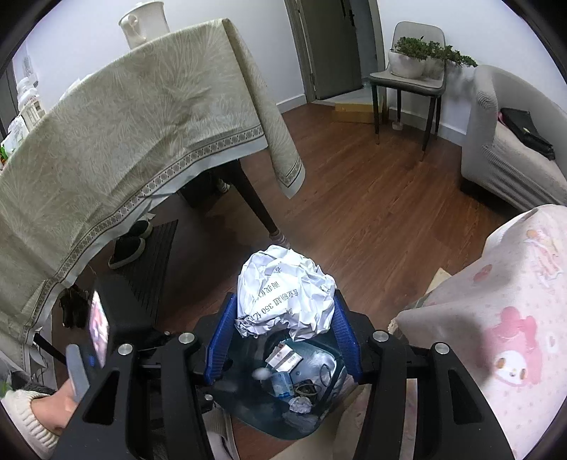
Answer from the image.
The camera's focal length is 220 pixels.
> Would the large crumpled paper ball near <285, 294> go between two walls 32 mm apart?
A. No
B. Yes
A. No
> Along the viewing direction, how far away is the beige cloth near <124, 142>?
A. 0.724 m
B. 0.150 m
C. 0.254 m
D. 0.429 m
C. 0.254 m
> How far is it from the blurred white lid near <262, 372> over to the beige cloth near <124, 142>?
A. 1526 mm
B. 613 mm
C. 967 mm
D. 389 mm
B. 613 mm
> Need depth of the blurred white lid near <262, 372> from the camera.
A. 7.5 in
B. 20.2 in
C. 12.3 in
B. 20.2 in
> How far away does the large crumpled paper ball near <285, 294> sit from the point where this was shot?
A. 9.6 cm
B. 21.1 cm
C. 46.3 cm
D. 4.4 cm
A. 9.6 cm
